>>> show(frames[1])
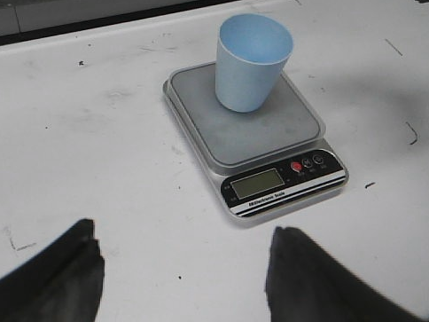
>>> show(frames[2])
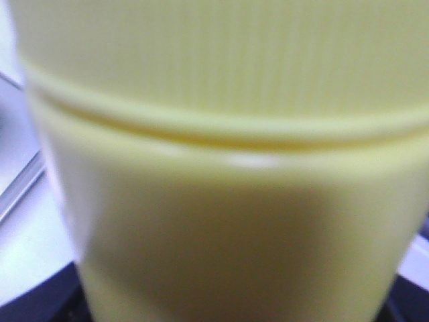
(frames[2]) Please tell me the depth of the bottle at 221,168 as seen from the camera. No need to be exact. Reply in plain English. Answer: Somewhere near 7 cm.
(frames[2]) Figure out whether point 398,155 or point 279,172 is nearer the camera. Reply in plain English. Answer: Should be point 279,172.
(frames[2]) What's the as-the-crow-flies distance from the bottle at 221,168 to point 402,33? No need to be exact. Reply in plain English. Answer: roughly 11 cm
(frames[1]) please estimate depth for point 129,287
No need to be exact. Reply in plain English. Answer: Around 39 cm.
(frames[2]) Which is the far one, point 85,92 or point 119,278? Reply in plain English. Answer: Point 85,92, by depth.
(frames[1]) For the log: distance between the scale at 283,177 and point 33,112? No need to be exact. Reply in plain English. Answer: Estimated: 29 cm.
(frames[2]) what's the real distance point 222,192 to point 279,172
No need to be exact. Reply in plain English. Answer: About 2 cm, straight-line.
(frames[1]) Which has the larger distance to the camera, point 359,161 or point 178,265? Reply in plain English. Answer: Point 359,161 sits farther back.
